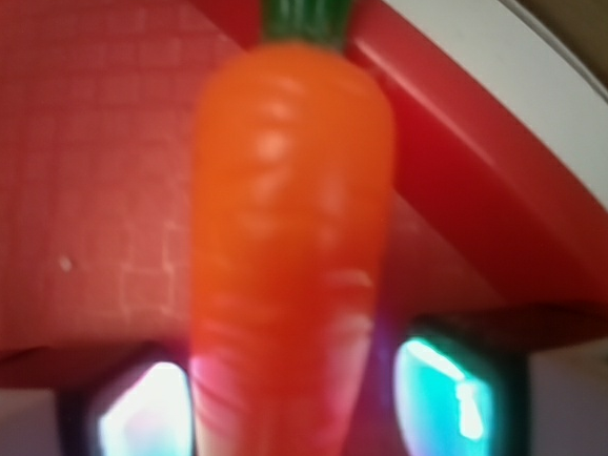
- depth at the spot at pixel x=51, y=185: 8.7 cm
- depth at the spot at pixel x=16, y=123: 8.8 cm
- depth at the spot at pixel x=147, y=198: 8.8 cm
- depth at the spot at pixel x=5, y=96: 8.9 cm
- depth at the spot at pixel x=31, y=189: 8.7 cm
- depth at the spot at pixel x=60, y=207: 8.6 cm
